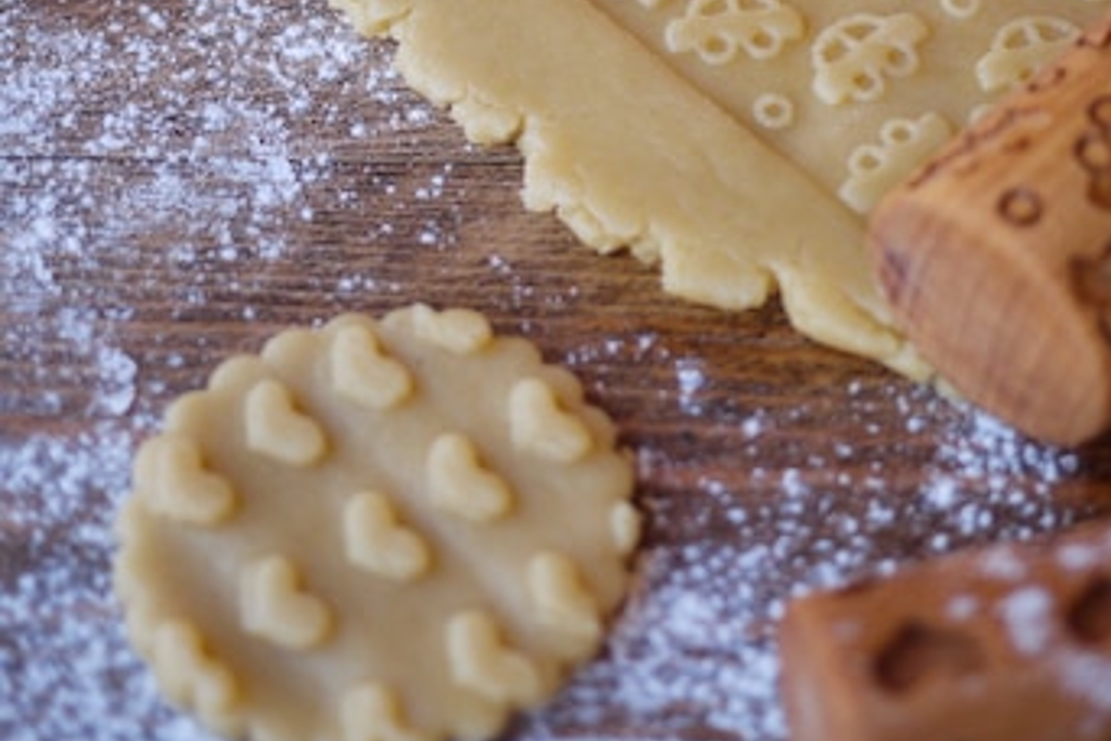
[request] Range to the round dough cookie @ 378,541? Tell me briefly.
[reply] 16.5 in or so.
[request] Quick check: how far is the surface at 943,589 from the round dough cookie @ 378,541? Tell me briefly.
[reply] About 3.0 in.
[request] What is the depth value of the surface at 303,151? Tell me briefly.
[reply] The surface at 303,151 sits about 18.4 in away.
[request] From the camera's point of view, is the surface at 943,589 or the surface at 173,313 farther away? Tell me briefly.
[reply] The surface at 173,313 is farther.
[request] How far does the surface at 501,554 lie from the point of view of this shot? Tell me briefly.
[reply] It's about 16.6 in away.
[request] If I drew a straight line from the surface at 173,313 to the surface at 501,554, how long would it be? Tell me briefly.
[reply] Roughly 2.5 in in a straight line.
